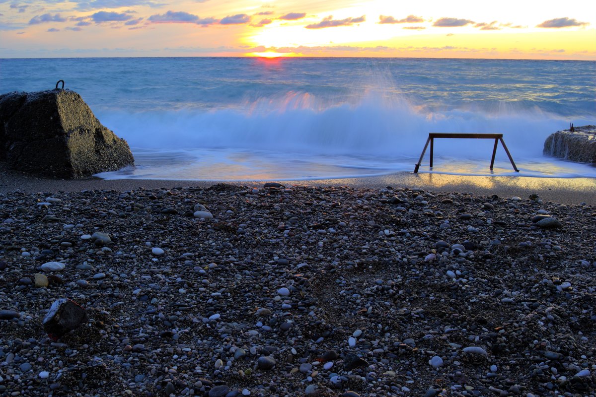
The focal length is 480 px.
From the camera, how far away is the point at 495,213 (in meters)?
5.09

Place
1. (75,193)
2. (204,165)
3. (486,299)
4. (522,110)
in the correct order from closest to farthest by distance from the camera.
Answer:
(486,299) → (75,193) → (204,165) → (522,110)

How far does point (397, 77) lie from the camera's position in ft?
91.0

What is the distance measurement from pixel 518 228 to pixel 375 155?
6433 millimetres

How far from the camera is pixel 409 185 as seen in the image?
7070 millimetres

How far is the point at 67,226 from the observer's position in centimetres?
427

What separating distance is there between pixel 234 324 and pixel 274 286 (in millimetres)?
544

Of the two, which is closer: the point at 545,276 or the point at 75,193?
the point at 545,276

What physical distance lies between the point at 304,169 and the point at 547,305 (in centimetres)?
599

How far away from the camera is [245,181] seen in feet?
24.0

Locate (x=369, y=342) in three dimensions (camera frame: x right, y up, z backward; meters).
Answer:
(0.42, -0.85, -2.80)

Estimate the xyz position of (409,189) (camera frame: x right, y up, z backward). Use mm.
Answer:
(1459, 121, -6273)

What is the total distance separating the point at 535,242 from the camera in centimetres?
419

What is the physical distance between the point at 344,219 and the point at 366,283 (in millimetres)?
1343

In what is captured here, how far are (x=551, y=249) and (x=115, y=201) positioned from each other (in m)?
4.36

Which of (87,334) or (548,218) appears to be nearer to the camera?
(87,334)

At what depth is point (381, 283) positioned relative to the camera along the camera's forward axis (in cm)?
347

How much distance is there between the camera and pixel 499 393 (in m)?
2.39

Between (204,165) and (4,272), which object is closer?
(4,272)

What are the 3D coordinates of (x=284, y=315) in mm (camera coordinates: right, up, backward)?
(-87, -748, -3037)

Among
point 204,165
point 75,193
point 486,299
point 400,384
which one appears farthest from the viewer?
point 204,165

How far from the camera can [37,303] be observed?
305 cm

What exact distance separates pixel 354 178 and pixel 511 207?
2.86 meters
